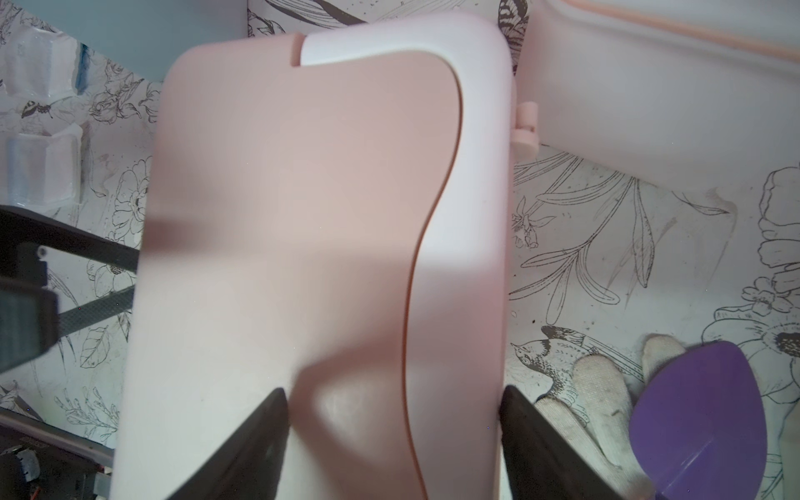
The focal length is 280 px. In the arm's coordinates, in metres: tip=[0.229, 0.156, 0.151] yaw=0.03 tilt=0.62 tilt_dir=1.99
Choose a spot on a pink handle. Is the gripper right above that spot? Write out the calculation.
Pink handle: pixel (525, 133)
Where the gripper would land: (394, 405)
Gap right in the image ~ 0.044 m
Gap up in the image ~ 0.085 m
Image right, in the arm's axes = (cos(yaw), sin(yaw)) = (cos(0.03), sin(0.03)) = (1.000, 0.030)
Image up, in the arm's axes = (-sin(yaw), cos(yaw)) = (-0.030, 1.000)
Move = gap right * image right + gap up * image up = 0.044 * (1.000, 0.030) + 0.085 * (-0.030, 1.000) = (0.041, 0.086) m
Goal = tip + move = (0.229, 0.156) + (0.041, 0.086) = (0.270, 0.242) m
Length of the move = sqrt(0.041**2 + 0.086**2) = 0.095 m
Lined up (within 0.02 m)? 0.095 >= 0.02, so no
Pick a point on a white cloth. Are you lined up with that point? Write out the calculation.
White cloth: pixel (596, 390)
Where the gripper would land: (394, 405)
Gap right in the image ~ 0.111 m
Gap up in the image ~ -0.033 m (as if seen from straight overhead; perspective puts the point's pixel above the landing spot)
Image right, in the arm's axes = (cos(yaw), sin(yaw)) = (cos(0.03), sin(0.03)) = (1.000, 0.030)
Image up, in the arm's axes = (-sin(yaw), cos(yaw)) = (-0.030, 1.000)
Move = gap right * image right + gap up * image up = 0.111 * (1.000, 0.030) + (-0.033) * (-0.030, 1.000) = (0.112, -0.030) m
Goal = tip + move = (0.229, 0.156) + (0.112, -0.030) = (0.341, 0.126) m
Length of the move = sqrt(0.112**2 + (-0.030)**2) = 0.116 m
Lined up (within 0.02 m)? 0.116 >= 0.02, so no
